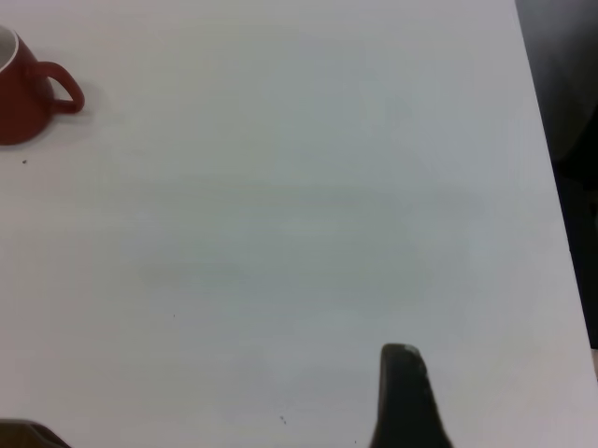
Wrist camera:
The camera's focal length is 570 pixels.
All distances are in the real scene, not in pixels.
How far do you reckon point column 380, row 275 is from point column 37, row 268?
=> 11.9 in
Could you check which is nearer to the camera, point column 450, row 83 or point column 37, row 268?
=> Point column 37, row 268
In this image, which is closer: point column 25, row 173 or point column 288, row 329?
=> Point column 288, row 329
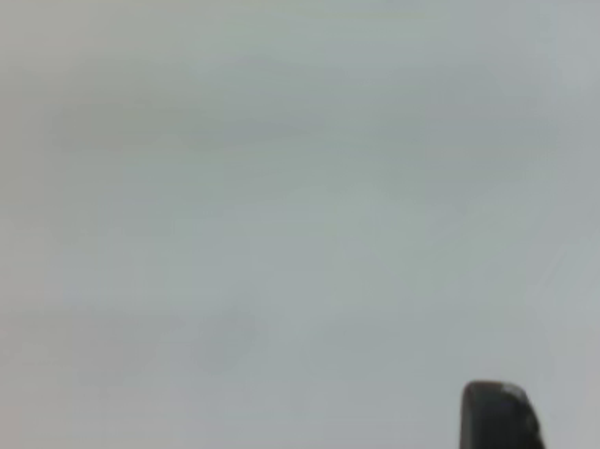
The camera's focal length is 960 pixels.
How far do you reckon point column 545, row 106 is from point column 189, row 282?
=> 7.9 in
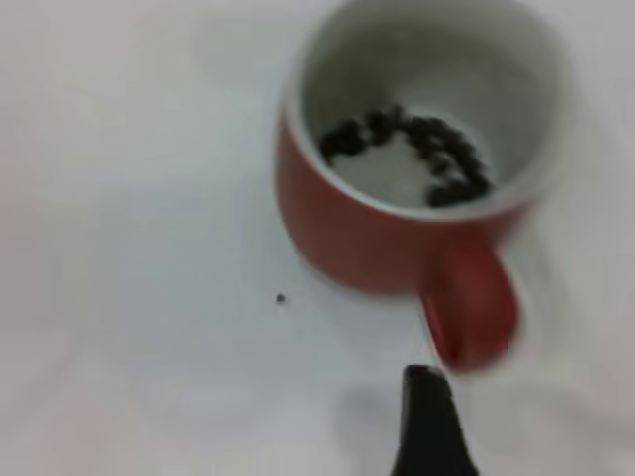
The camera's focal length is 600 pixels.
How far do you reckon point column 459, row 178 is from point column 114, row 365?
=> 6.1 in
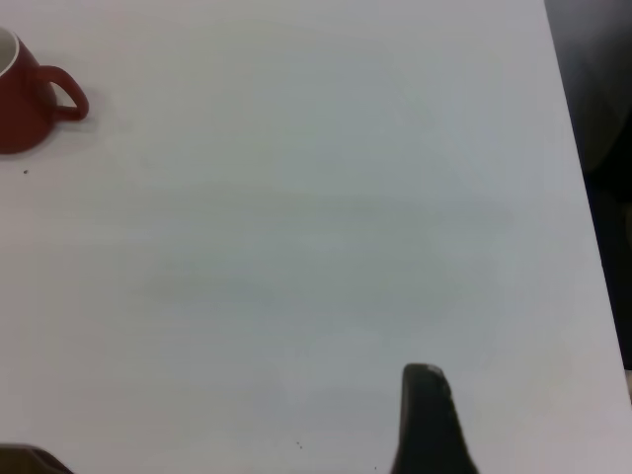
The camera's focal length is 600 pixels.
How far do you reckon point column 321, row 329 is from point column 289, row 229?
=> 3.8 in
